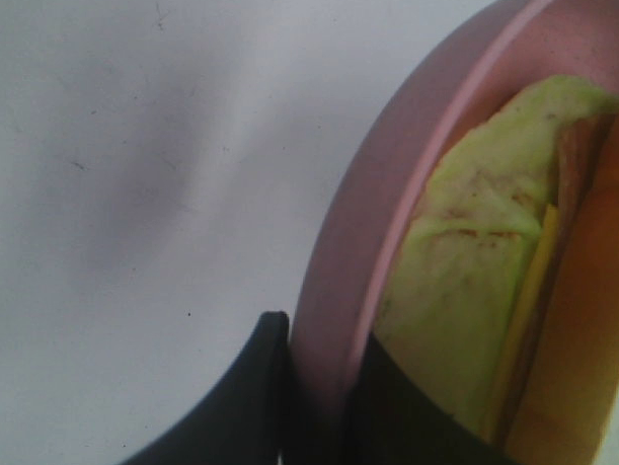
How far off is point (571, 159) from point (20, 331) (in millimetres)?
230

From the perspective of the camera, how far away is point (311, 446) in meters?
0.086

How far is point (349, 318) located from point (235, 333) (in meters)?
0.227

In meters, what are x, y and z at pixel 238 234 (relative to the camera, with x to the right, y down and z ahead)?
(-0.041, 0.001, 0.291)

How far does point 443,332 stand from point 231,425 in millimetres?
72

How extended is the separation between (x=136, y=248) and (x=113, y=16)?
0.368 ft

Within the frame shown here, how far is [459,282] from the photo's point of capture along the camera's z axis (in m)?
0.128

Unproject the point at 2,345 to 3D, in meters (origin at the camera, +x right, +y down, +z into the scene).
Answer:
(-0.136, 0.050, 0.228)

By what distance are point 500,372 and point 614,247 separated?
0.040 meters

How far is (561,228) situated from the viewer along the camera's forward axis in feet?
0.415

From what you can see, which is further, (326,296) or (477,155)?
(477,155)

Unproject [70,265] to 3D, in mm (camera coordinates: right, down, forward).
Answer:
(-113, 16, 240)

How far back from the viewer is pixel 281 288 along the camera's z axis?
0.313 m

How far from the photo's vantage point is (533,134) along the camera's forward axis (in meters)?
0.127

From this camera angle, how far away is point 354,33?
32.5cm

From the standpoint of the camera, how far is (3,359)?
228 mm

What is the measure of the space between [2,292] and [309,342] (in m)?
0.192

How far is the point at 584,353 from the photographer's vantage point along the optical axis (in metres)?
0.120

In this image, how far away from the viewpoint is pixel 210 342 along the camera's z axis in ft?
0.948

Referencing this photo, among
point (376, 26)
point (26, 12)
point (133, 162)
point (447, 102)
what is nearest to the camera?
point (447, 102)

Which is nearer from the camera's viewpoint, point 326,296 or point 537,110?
point 326,296

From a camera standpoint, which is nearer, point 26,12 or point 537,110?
point 537,110

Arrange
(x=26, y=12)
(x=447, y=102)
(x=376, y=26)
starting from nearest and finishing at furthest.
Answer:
(x=447, y=102), (x=26, y=12), (x=376, y=26)
